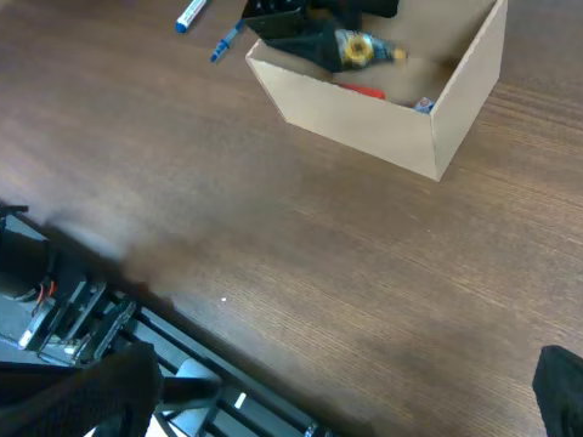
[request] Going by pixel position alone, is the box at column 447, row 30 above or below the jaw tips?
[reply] Above.
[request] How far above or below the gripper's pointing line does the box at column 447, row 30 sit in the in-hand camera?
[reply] 7.8 cm up.
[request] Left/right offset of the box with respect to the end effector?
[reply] 9.5 cm to the right.
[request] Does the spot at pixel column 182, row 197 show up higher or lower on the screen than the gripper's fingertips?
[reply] Higher.
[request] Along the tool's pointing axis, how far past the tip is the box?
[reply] About 35.7 cm.
